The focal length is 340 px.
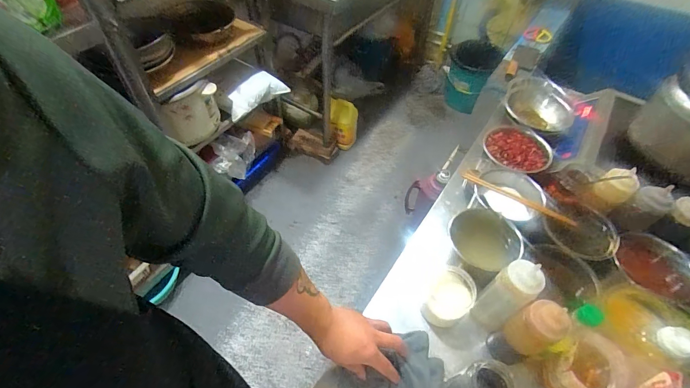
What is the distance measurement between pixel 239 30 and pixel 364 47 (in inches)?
46.89

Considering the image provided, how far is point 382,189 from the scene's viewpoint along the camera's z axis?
1.784m

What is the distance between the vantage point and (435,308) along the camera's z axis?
0.594m

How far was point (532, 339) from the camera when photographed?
50.0 centimetres

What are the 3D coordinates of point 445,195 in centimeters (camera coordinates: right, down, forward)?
(23.7, 0.5, 81.3)

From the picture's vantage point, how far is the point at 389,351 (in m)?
0.551

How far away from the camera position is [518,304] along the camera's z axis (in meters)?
0.528

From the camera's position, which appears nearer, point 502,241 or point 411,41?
point 502,241

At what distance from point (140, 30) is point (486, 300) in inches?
45.57

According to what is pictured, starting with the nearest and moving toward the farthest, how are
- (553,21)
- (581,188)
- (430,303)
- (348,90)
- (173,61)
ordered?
(430,303) < (581,188) < (173,61) < (553,21) < (348,90)

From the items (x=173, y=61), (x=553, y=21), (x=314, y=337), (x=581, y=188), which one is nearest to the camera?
(x=314, y=337)

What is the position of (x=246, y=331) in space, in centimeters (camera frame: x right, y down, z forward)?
(-38.7, 53.6, 132.9)

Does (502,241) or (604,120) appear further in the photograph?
(604,120)

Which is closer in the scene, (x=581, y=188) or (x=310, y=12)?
(x=581, y=188)

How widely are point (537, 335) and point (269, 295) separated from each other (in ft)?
1.240

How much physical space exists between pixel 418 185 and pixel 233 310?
924 mm

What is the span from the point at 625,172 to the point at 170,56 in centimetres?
125.6

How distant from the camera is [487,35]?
204.4cm

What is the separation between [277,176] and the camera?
5.972ft

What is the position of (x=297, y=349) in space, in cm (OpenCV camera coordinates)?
(-18.2, 58.9, 128.9)

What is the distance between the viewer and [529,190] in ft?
2.353

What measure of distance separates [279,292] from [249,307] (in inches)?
41.18

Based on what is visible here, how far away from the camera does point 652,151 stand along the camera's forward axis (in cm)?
71.2
